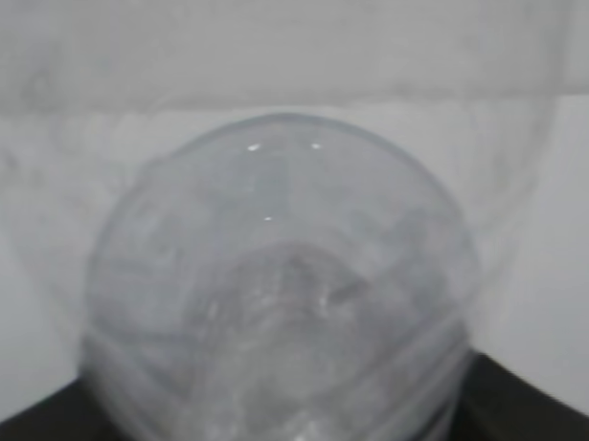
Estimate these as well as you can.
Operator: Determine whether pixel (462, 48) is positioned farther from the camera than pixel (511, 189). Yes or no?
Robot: yes
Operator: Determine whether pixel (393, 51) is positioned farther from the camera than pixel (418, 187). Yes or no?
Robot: yes
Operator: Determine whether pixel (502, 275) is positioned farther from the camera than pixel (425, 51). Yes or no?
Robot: no
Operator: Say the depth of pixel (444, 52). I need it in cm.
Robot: 33.2 centimetres
